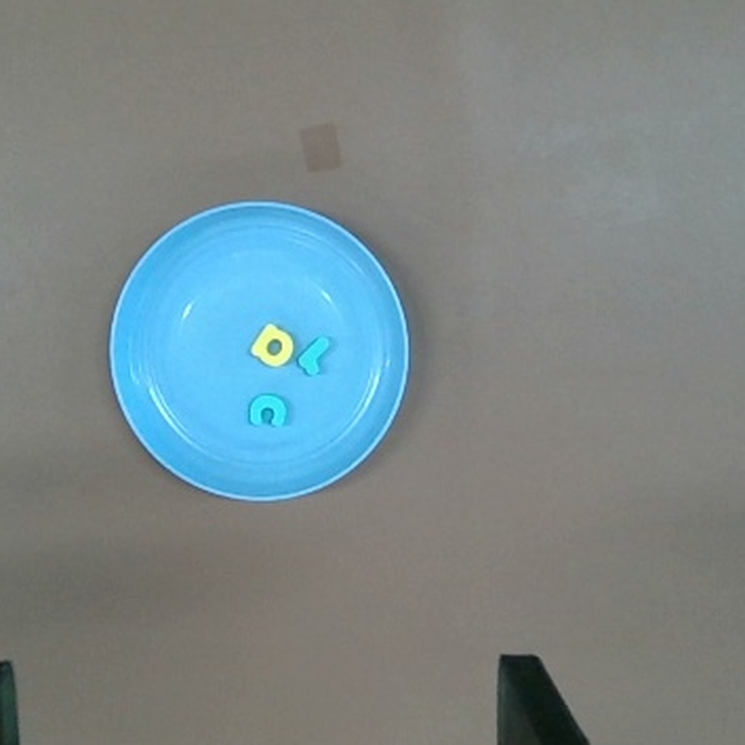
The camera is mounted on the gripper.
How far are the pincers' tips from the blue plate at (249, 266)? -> 0.411 metres
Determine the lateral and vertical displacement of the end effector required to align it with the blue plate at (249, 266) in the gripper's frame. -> 0.034 metres left; 0.097 metres up
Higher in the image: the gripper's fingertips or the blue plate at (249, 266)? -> the blue plate at (249, 266)
